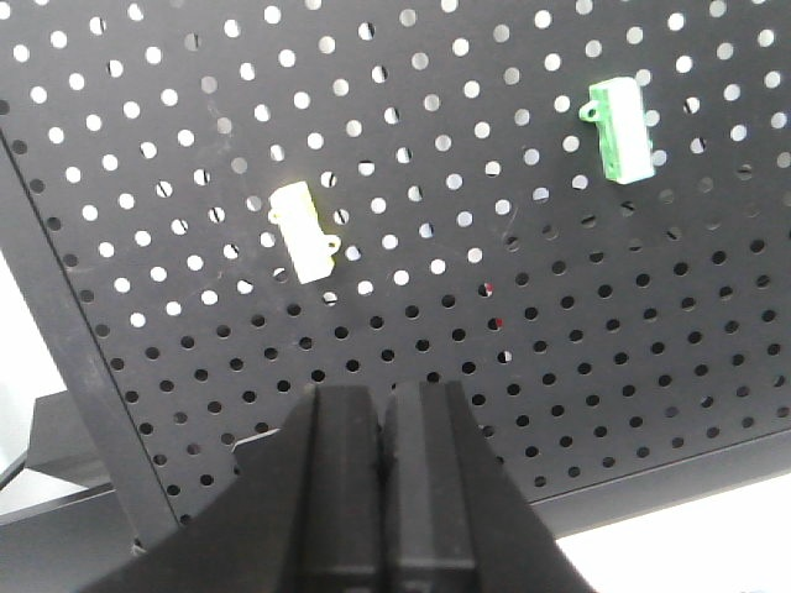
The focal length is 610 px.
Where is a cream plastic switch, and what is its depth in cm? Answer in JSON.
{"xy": [312, 247], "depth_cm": 23.0}
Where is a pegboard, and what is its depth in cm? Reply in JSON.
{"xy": [602, 315], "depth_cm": 25.7}
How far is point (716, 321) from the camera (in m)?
0.259
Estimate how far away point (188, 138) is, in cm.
23.9
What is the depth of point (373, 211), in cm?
24.3
